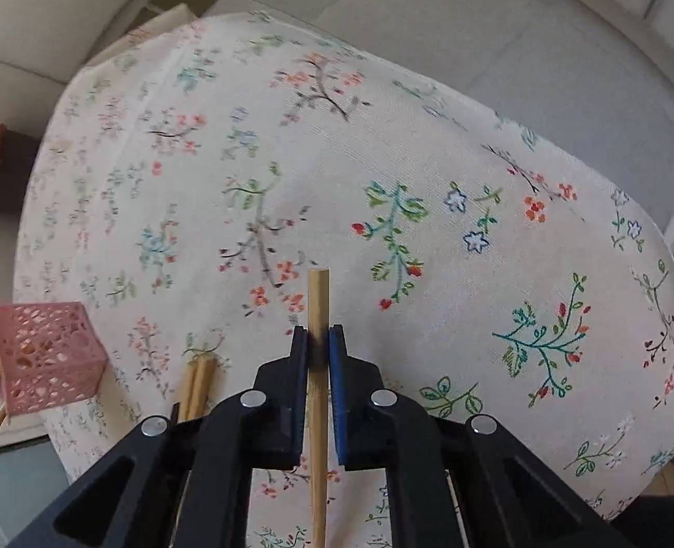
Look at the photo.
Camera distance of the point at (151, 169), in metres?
Its depth is about 0.187 m.

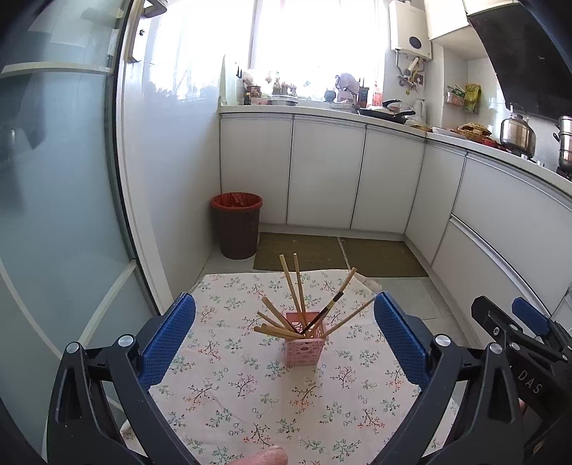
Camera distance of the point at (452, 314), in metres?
Its depth is about 0.820 m.

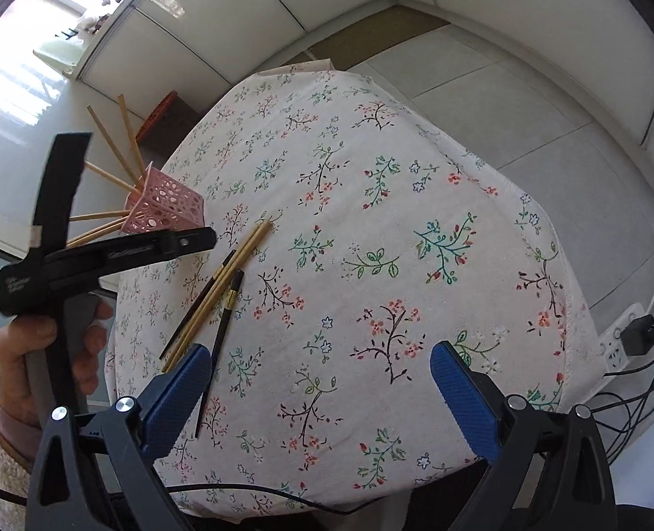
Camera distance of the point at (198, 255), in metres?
Its depth is about 0.331 m.

